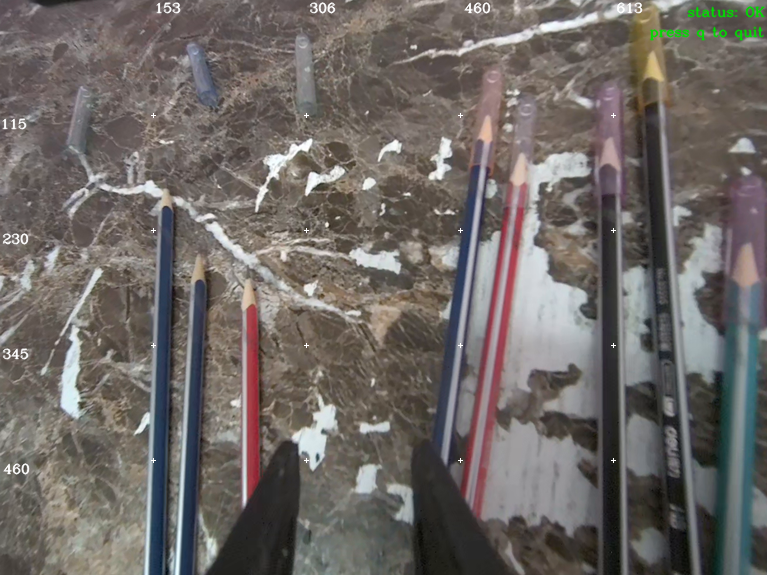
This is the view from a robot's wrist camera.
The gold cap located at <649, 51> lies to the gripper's right.
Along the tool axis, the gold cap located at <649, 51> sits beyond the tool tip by 109 millimetres.
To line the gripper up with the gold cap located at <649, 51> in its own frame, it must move 81 millimetres up.
